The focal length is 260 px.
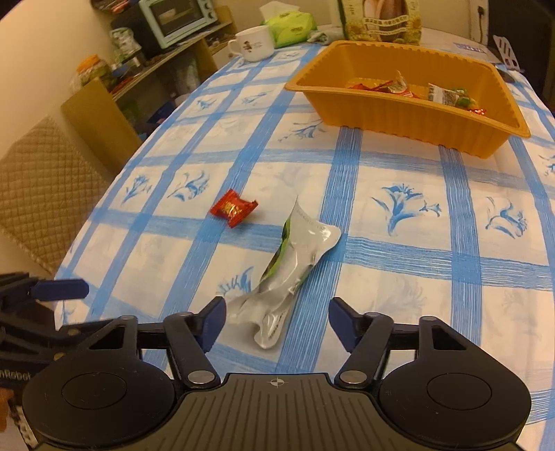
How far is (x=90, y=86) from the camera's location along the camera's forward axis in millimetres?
590

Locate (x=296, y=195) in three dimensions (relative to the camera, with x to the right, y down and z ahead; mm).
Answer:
(18, -44, 252)

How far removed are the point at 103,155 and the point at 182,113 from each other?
0.768 meters

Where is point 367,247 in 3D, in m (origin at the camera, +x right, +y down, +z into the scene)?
(0.074, 0.006, 0.203)

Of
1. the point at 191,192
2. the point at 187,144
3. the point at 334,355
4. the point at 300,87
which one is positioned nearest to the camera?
the point at 334,355

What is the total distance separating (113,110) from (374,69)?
0.815 metres

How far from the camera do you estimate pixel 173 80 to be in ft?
3.746

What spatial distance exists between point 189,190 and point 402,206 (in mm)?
242

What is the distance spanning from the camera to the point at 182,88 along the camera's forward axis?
44.41 inches

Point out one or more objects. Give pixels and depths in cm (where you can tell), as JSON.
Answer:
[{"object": "toaster oven", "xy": [177, 19]}, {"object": "red candy", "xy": [234, 207], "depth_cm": 24.0}, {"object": "blue-checked tablecloth", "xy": [398, 277], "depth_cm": 18.2}, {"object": "green tissue pack", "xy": [291, 23], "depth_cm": 51.6}, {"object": "orange tray", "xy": [398, 117], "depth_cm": 23.4}]

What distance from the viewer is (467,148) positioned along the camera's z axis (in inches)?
8.62

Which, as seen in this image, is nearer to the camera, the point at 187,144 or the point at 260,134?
the point at 260,134

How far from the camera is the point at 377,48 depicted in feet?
1.010

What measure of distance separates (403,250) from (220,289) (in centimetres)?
15.7

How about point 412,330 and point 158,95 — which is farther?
point 158,95

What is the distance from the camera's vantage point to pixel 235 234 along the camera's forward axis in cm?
24.6

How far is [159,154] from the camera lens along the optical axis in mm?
383

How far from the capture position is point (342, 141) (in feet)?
0.920
